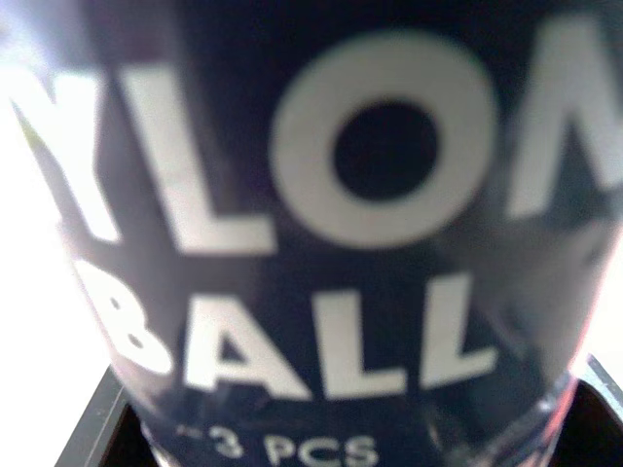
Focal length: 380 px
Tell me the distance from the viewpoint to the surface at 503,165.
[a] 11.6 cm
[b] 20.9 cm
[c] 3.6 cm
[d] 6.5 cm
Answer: c
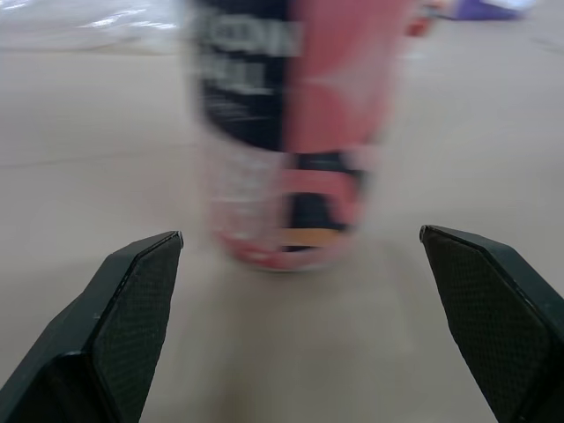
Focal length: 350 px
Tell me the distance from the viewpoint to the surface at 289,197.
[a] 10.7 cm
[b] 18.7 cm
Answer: a
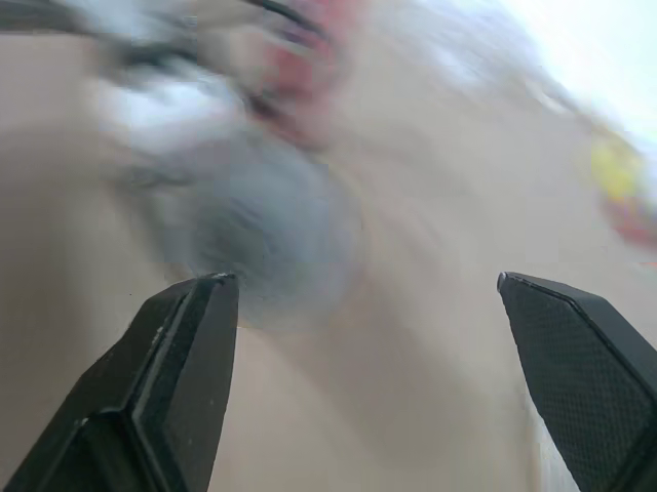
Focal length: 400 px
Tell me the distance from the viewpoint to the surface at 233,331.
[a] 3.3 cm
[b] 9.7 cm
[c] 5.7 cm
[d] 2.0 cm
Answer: b
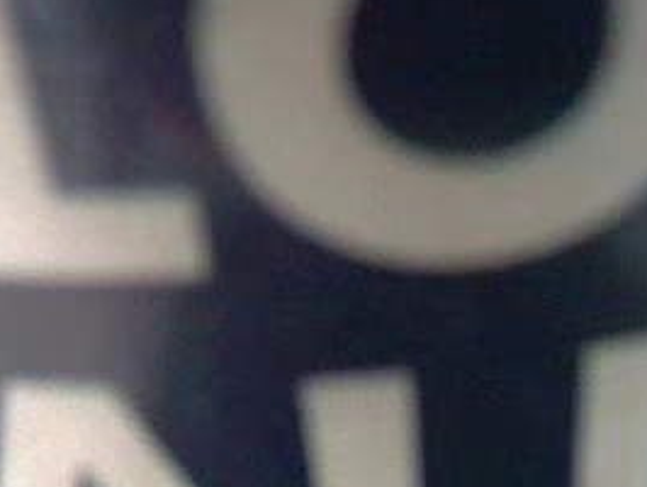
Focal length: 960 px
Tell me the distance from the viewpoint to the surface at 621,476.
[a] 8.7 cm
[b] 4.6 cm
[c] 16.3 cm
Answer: b
